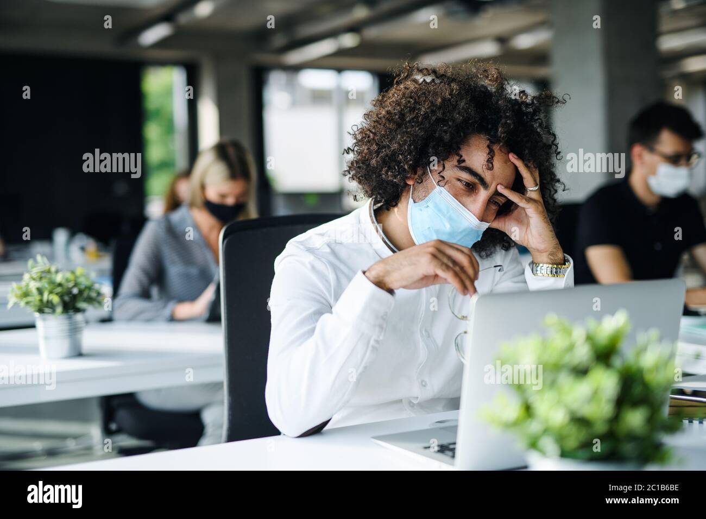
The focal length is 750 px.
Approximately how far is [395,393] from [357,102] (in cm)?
1066

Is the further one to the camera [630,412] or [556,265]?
[556,265]

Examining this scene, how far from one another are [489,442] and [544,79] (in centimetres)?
1271

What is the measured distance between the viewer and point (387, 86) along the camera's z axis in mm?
1812

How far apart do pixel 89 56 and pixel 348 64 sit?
3732mm

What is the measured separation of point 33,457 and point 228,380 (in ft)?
7.75

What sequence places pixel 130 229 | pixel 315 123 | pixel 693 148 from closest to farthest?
pixel 693 148 < pixel 130 229 < pixel 315 123

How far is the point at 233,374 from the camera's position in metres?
1.77

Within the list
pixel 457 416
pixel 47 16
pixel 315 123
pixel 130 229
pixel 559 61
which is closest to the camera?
pixel 457 416

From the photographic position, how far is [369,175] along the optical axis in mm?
1697

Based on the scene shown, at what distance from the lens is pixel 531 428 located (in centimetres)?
75

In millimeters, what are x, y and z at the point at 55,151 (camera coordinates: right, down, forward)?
(-3717, -1345, 9320)

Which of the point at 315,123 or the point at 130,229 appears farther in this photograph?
the point at 315,123

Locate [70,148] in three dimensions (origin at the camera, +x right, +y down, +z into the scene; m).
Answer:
(-3.56, -1.40, 9.43)

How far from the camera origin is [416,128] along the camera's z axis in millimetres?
1611

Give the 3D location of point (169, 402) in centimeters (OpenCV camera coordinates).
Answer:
(-60, 47, 246)

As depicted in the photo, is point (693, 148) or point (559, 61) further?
point (559, 61)

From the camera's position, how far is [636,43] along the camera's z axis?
5883 millimetres

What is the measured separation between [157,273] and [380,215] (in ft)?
5.44

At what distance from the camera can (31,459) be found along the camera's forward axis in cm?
363

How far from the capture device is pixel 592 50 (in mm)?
5832

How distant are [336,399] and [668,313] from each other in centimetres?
57
